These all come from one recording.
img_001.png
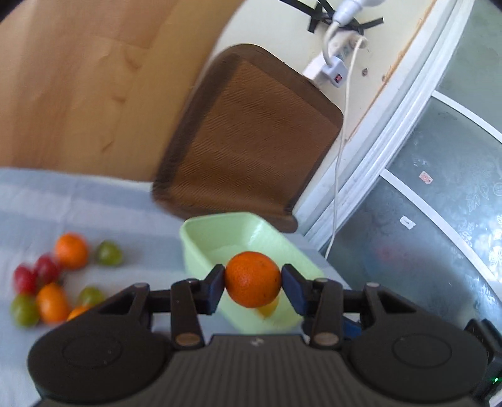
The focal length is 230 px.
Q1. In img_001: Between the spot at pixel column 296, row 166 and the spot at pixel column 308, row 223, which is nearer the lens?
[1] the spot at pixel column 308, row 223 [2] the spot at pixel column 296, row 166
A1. 2

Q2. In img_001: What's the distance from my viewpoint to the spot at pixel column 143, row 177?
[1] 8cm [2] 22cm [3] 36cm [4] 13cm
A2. 3

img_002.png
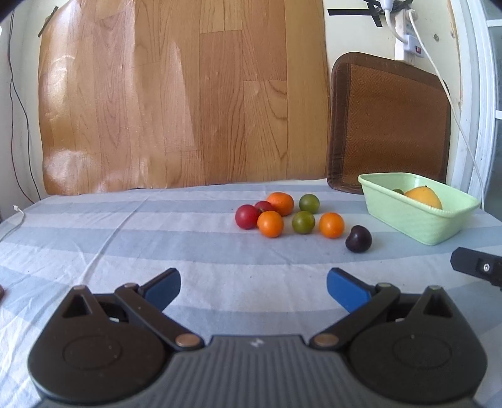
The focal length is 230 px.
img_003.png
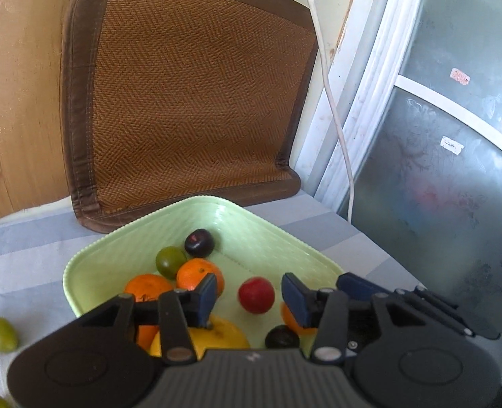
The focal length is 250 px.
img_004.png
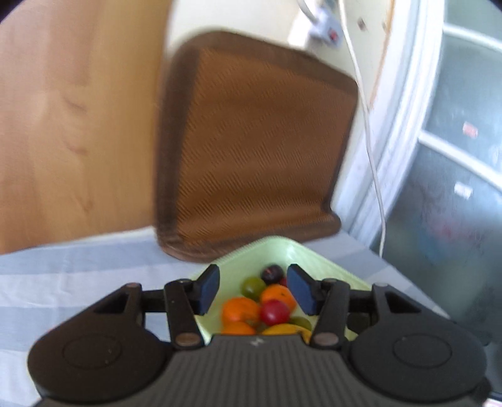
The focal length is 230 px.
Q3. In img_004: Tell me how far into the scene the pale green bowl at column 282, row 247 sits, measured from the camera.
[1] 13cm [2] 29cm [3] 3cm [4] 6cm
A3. 2

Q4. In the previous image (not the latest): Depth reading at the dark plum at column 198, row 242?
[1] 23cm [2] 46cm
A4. 1

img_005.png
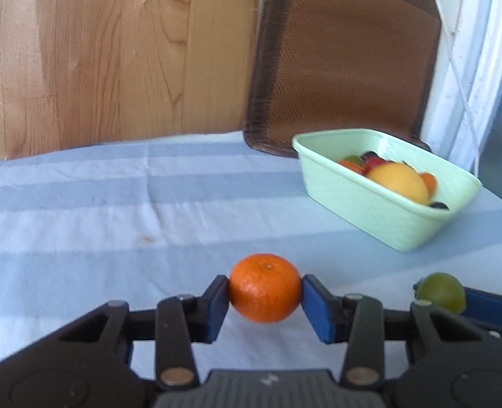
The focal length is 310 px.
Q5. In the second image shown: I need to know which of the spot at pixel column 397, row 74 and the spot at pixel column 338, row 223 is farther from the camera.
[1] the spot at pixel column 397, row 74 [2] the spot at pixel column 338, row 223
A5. 1

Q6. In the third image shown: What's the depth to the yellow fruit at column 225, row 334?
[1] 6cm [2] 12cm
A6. 2

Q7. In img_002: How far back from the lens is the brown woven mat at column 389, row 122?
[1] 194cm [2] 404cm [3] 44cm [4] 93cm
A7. 3

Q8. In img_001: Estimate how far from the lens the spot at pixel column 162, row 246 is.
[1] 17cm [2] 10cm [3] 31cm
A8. 3

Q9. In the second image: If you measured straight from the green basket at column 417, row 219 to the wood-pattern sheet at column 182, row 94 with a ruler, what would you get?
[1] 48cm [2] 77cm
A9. 1

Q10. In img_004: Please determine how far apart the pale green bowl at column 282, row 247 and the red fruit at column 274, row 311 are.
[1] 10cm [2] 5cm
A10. 1

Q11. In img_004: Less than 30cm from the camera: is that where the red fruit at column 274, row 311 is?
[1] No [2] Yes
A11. 2

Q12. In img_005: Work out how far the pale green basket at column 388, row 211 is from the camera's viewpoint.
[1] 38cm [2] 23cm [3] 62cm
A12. 2

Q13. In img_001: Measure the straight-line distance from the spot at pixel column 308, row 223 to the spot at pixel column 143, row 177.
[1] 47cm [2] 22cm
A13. 1

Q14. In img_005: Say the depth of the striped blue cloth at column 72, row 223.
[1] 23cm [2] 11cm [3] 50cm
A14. 1

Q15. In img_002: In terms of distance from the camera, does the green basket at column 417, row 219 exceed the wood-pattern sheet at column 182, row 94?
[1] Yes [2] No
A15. 2

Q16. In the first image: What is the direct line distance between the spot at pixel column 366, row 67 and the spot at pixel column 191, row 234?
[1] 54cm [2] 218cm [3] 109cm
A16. 1

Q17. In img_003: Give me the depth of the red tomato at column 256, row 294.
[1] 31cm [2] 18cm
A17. 2

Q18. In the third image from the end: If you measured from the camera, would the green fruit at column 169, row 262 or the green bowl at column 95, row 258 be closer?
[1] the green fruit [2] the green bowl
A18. 2

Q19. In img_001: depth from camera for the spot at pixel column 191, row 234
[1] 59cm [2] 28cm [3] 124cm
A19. 2

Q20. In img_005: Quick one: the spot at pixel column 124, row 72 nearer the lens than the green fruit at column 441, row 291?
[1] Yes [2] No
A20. 2

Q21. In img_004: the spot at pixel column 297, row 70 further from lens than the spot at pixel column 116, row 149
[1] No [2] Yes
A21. 2

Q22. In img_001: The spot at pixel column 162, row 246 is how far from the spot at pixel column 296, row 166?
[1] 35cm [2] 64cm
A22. 1

